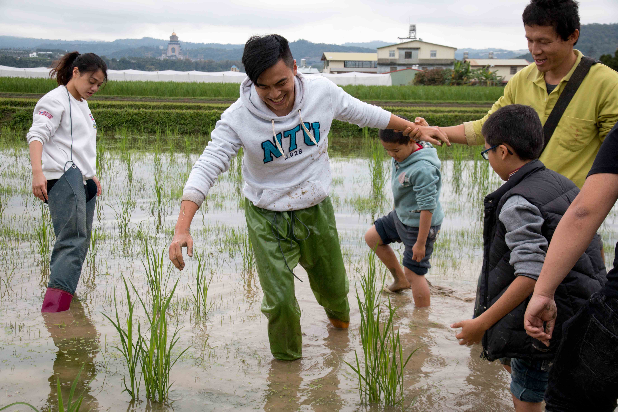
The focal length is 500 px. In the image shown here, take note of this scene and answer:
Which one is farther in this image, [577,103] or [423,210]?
[423,210]

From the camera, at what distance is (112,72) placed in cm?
3606

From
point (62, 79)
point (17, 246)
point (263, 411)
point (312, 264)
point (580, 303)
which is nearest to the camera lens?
point (580, 303)

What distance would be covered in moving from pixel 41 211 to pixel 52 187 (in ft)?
7.83

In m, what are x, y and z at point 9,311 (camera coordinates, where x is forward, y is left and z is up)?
(3.11, 1.86, -0.66)

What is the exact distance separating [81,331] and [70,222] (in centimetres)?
66

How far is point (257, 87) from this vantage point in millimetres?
2215

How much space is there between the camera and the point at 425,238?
2922mm

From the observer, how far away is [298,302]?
329 centimetres

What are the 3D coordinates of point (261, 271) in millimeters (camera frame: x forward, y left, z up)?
(2482, 237, -323)

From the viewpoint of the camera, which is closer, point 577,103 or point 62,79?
point 577,103

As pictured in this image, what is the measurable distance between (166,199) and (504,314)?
15.7 feet

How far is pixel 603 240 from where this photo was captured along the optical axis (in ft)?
15.4

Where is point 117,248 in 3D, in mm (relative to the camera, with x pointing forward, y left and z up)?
(4406, 1683, -374)

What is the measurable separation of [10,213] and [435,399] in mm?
4750

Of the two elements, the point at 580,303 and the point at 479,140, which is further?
the point at 479,140

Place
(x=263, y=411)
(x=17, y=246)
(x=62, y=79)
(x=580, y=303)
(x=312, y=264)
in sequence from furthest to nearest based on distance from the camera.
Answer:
(x=17, y=246)
(x=62, y=79)
(x=312, y=264)
(x=263, y=411)
(x=580, y=303)

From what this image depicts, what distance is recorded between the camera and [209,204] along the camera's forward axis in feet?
19.4

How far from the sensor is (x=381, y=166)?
618 centimetres

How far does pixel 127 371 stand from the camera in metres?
2.45

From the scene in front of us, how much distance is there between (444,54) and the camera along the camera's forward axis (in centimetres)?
6506

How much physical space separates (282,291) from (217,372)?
54cm

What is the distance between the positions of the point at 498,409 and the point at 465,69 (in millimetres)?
31761
